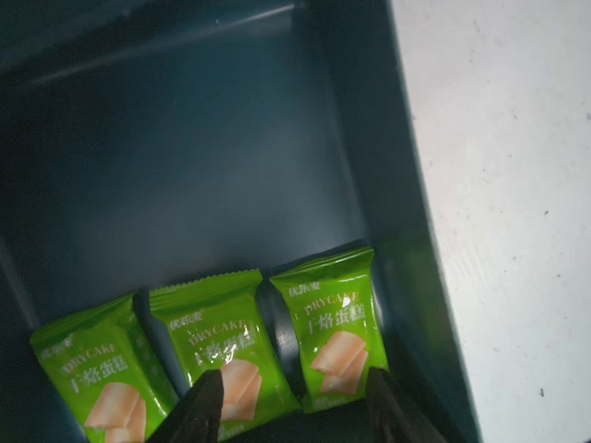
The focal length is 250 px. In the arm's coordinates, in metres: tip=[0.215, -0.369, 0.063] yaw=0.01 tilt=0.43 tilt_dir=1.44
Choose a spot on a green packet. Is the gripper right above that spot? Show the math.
Green packet: pixel (325, 288)
Spot straight below the gripper: (265, 323)
Error right in the picture ≈ 0.029 m
Error up in the picture ≈ 0.018 m
Picture right, in the arm's axes = (cos(yaw), sin(yaw)) = (cos(0.01), sin(0.01)) = (1.000, 0.010)
Picture up, in the arm's axes = (-sin(yaw), cos(yaw)) = (-0.010, 1.000)
Move = error right × picture right + error up × picture up = 0.029 × (1.000, 0.010) + 0.018 × (-0.010, 1.000) = (0.029, 0.018) m
Goal = tip + move = (0.215, -0.369) + (0.029, 0.018) = (0.244, -0.351) m
Length of the move = √(0.029² + 0.018²) = 0.034 m
Lined up (within 0.02 m)? 0.034 ≥ 0.02, so no
